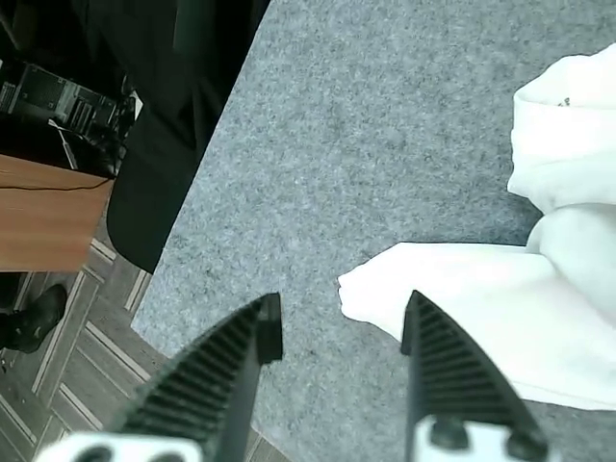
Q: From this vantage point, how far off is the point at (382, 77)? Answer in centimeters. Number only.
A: 30.4
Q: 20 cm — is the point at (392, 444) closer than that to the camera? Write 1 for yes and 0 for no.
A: 0
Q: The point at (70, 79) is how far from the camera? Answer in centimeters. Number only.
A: 133.6
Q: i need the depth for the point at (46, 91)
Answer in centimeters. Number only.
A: 128.7
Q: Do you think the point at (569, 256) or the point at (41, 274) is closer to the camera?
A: point at (569, 256)
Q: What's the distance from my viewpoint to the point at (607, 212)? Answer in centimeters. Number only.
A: 19.0
